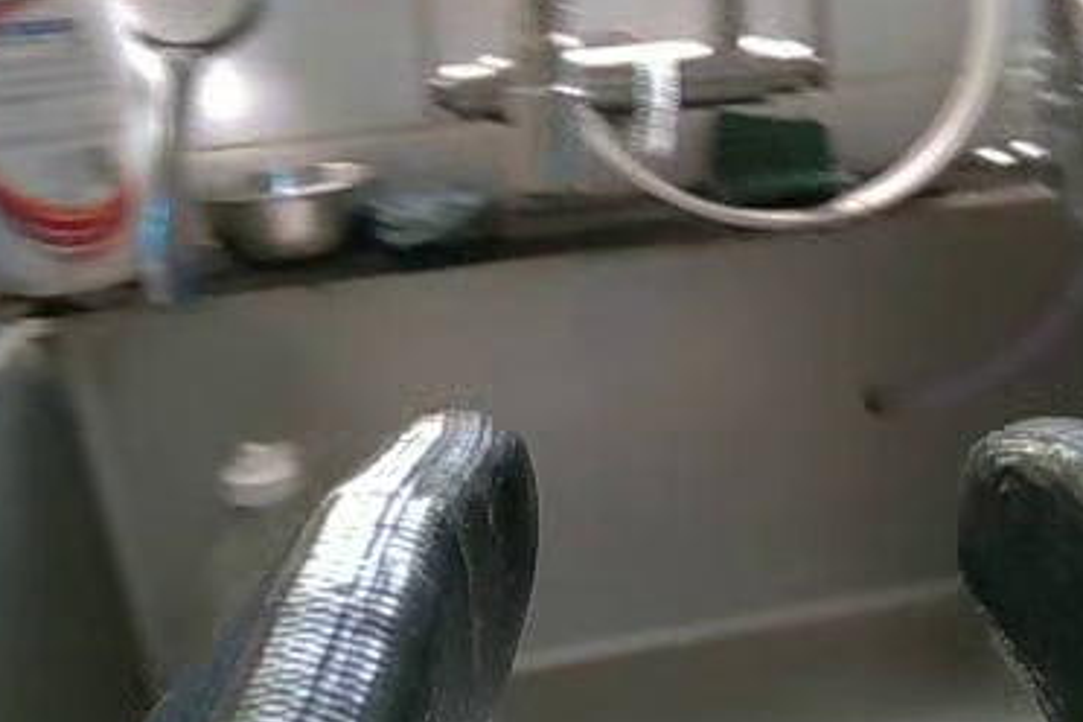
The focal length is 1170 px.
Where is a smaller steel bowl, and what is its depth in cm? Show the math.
Location: (275, 216)
Endpoints: (208, 212), (353, 212)
Apparent span = 353 - 208 = 145 px
Real span: about 6.3 cm
Distance from the camera = focal length * real span / apparent span = 1170 * 6.3 / 145 = 50.8 cm
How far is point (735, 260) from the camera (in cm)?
57.5
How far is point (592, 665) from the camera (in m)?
0.62
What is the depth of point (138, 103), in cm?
50.8
